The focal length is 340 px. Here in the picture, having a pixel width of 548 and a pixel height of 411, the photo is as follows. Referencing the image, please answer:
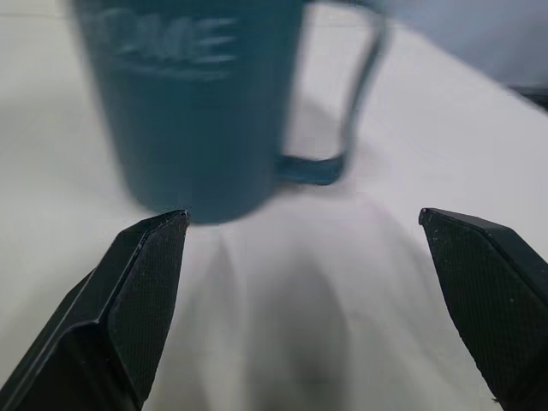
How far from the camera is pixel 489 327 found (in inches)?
2.76

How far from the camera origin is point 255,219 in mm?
147

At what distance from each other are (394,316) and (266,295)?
4.7 centimetres

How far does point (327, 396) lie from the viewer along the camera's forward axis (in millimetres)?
101

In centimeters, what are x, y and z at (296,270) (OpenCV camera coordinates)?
(1.0, 2.5, 13.1)

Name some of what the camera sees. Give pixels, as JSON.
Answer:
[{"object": "mug", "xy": [197, 104]}]

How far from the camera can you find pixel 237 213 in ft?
0.479

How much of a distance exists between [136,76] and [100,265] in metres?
0.056

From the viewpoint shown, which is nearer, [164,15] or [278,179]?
[164,15]

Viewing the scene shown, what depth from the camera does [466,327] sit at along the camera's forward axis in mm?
78

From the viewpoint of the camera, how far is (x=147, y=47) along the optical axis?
8.8 cm

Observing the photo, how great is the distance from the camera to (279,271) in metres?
0.130

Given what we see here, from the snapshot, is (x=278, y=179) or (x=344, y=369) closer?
(x=344, y=369)

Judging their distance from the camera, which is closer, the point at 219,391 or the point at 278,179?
the point at 219,391

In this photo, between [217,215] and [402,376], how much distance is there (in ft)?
0.292

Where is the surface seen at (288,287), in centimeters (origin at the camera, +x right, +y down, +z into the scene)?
(0.7, 3.1, 12.5)

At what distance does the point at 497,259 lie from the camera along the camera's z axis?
0.069 metres
